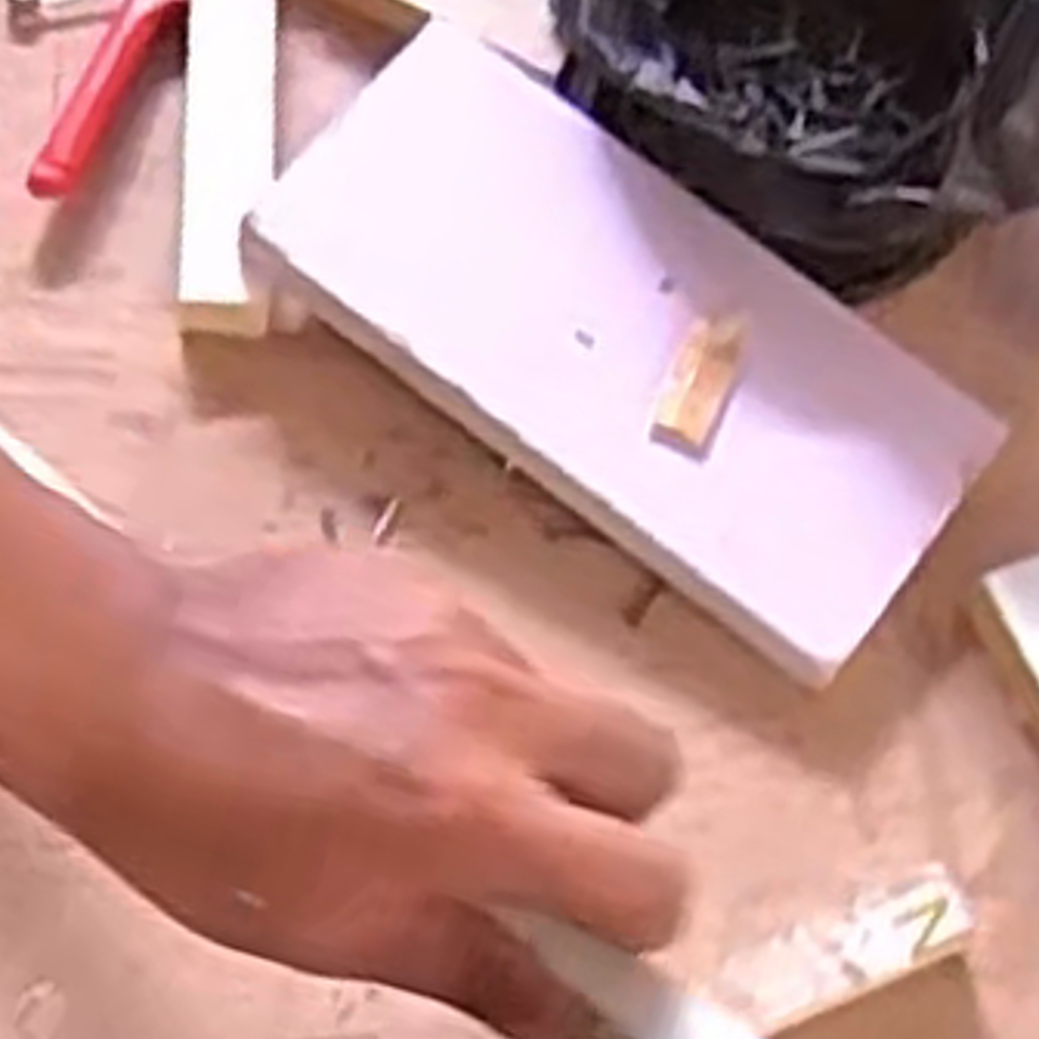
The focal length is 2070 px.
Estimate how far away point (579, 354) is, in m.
0.616
